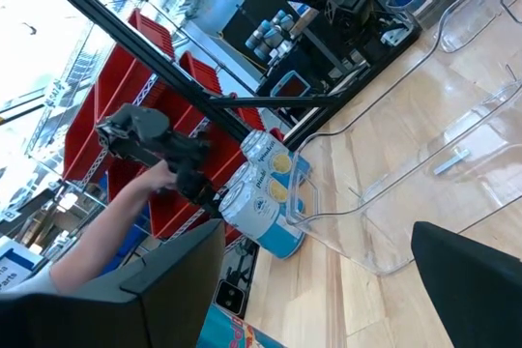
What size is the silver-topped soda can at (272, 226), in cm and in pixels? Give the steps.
Actual span ≈ 12.8 cm
Edges: (227, 193), (299, 246)
Span in pixels = √((299 - 227)² + (246 - 193)²) = 89 px
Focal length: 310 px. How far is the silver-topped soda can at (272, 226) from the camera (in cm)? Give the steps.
Depth = focal length × actual span / span in pixels = 310 × 12.8 / 89 = 44.6 cm
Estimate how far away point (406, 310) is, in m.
0.25
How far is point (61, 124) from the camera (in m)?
3.54
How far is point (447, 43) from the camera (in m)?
0.51
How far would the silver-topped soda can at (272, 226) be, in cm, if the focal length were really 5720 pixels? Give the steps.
Depth = focal length × actual span / span in pixels = 5720 × 12.8 / 89 = 822.7 cm
